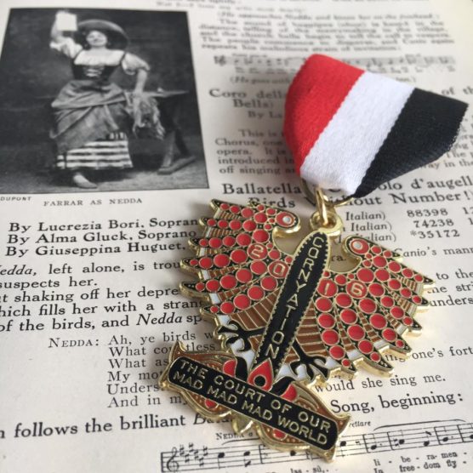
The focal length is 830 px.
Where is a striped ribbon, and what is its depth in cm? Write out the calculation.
Position in the image: (362, 126)
Edge pixels: (284, 119), (456, 133)
Size in the image = sqrt((456 - 284)**2 + (133 - 119)**2) = 173 px
Real size ~ 4.2 cm
Depth = focal length * real size / size in the image = 830 * 4.2 / 173 = 20.2 cm
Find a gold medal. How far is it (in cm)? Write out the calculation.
Position in the image: (304, 283)
Edge pixels: (239, 433), (385, 79)
Size in the image = sqrt((385 - 239)**2 + (433 - 79)**2) = 383 px
Real size ~ 8.4 cm
Depth = focal length * real size / size in the image = 830 * 8.4 / 383 = 18.2 cm
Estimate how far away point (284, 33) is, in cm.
23.0
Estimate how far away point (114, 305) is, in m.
0.180
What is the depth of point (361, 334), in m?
0.177
